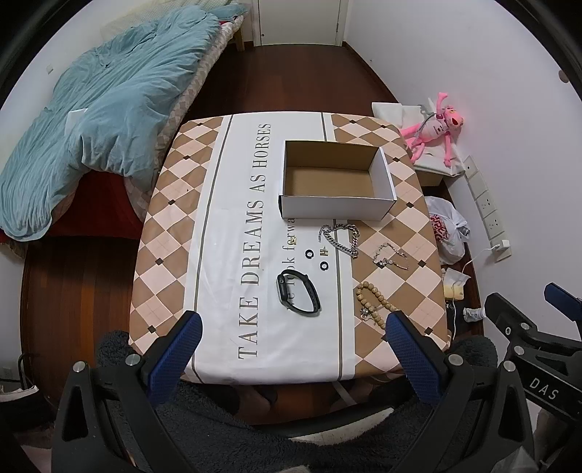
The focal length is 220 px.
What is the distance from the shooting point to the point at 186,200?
1.275 feet

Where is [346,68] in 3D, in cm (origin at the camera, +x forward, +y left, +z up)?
(139.7, -45.1, 150.4)

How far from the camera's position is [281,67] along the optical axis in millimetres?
1368

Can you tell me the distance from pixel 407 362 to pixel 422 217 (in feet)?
1.25

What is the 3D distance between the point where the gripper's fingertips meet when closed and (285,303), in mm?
199

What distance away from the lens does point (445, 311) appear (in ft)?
1.05

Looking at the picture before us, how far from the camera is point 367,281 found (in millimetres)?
341

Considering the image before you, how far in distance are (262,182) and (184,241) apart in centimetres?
17.8

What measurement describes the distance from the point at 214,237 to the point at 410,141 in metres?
0.88

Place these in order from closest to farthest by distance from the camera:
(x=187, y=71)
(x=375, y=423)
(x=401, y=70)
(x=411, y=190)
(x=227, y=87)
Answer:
(x=375, y=423), (x=411, y=190), (x=187, y=71), (x=401, y=70), (x=227, y=87)

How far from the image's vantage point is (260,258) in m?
0.35

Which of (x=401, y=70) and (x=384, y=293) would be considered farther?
(x=401, y=70)

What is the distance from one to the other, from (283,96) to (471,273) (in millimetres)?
1433

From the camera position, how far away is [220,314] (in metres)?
0.32

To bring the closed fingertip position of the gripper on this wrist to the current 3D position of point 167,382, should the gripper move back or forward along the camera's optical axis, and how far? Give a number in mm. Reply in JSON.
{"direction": "back", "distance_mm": 64}

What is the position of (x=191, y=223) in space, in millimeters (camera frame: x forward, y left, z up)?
(371, 181, 42)

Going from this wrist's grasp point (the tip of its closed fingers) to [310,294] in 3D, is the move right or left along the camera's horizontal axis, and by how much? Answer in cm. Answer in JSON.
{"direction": "right", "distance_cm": 2.7}

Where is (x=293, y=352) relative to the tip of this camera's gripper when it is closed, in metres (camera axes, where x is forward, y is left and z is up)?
(0.171, -0.002, -0.119)

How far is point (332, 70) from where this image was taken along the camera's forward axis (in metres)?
1.37

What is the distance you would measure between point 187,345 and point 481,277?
100.9 centimetres

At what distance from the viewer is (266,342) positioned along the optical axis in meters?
0.31

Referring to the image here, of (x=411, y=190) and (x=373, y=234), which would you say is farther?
(x=411, y=190)

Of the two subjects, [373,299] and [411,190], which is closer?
[373,299]

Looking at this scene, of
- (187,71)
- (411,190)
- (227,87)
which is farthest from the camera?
(227,87)

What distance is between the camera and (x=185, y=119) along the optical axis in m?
1.12

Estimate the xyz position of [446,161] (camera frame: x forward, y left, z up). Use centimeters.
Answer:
(74.4, -66.6, 37.0)

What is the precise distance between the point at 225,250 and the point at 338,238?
7.34 inches
